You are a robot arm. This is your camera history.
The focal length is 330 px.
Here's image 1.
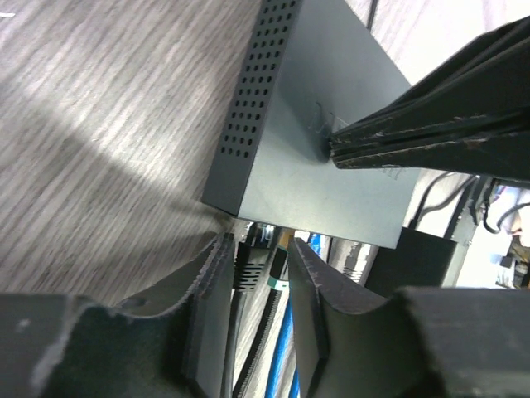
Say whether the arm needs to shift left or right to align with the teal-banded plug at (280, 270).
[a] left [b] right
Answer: b
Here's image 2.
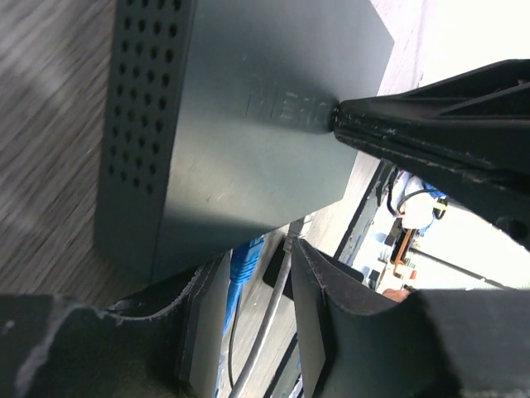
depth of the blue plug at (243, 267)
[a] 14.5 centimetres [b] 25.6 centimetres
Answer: a
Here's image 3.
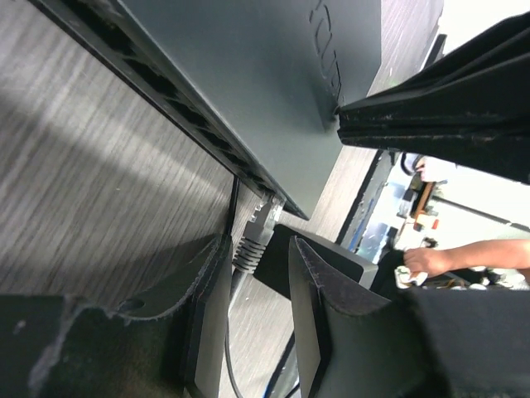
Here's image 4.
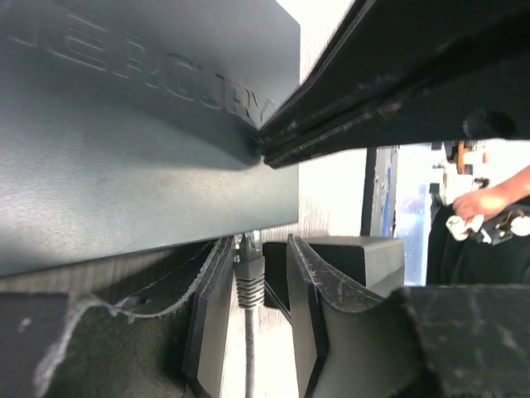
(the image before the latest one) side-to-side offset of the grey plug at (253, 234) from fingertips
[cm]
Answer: 0.2 centimetres left
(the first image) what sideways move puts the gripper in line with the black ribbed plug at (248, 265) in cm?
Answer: 0.4 centimetres left
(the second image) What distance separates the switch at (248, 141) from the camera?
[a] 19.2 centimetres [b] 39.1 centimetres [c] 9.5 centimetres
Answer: c
